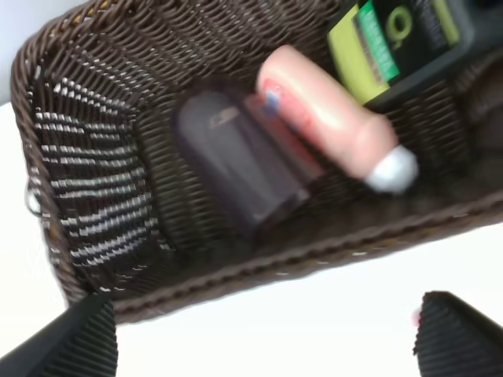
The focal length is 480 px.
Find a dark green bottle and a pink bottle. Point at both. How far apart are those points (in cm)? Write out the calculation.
Dark green bottle: pixel (402, 39), depth ≈ 24.8 cm
Pink bottle: pixel (330, 118), depth ≈ 29.0 cm
Gap in the image plane ≈ 4.6 cm
Depth gap = 29.0 - 24.8 = 4.2 cm
Total distance = √(gap in the image plane² + depth gap²) = √(4.6² + 4.2²) = 6.2 cm
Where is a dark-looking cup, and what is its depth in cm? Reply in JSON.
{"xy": [236, 166], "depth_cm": 31.0}
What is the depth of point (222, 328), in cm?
35.8
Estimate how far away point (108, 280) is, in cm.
31.9
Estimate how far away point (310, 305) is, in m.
0.340
